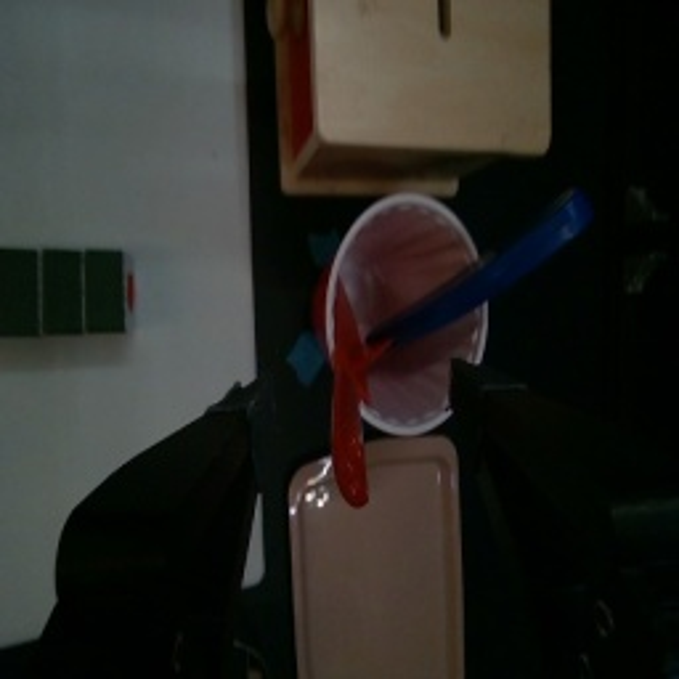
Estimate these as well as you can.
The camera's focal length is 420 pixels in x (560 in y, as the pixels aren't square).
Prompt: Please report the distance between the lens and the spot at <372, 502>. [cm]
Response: 34.8 cm

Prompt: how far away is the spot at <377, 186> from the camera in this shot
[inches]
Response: 12.0 in

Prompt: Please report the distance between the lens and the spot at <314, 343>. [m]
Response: 0.316 m

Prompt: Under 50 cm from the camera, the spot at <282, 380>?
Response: yes

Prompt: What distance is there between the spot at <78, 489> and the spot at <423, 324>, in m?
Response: 0.239 m

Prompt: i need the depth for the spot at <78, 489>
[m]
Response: 0.274 m

